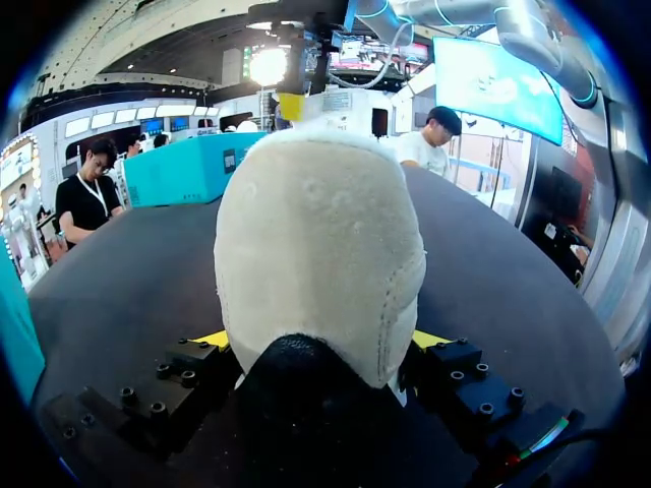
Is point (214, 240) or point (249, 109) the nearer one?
Point (214, 240).
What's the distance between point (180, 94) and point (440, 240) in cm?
Roughly 758.9 cm.
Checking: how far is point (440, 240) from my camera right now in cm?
Roughly 26.0 cm.
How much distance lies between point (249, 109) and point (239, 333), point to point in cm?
Roughly 693.8 cm.
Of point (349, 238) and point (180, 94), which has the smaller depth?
Point (349, 238).
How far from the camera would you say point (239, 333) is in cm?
Roughly 6.2 cm.
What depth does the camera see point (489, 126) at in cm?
Roughly 242.1 cm.
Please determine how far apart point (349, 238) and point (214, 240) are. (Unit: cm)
Roughly 24.9 cm.
